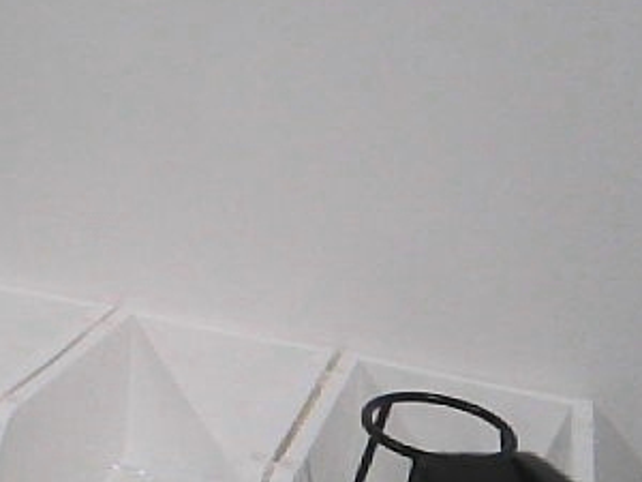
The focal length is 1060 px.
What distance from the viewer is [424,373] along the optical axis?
0.691 metres

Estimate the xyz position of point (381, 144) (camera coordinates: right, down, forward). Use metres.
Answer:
(0.037, -0.060, 0.666)

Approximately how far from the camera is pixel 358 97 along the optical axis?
2.173 feet

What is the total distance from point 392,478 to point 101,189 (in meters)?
0.276

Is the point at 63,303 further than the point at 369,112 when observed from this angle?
Yes

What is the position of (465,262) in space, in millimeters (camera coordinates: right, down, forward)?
(89, 13, 675)

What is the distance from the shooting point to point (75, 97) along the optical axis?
2.296 feet

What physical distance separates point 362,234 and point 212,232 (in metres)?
0.100

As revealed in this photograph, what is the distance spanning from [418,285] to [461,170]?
3.11 inches

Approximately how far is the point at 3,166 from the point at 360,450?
0.313 m

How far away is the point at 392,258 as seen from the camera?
2.242 ft

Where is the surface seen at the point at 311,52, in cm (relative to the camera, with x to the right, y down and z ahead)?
(-0.6, -11.7, 66.1)

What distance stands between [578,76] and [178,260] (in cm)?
27.8

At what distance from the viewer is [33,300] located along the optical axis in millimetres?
736

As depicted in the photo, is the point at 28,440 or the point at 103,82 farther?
the point at 103,82

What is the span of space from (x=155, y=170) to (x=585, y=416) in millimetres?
310

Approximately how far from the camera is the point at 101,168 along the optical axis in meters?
0.709

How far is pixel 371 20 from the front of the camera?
649 mm

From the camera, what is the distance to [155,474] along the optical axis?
730mm

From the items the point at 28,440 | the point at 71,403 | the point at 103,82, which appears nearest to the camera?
the point at 28,440

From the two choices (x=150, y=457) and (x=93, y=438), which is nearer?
(x=93, y=438)

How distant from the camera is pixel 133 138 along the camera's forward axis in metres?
0.698

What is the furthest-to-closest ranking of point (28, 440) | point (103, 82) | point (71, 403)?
1. point (103, 82)
2. point (71, 403)
3. point (28, 440)
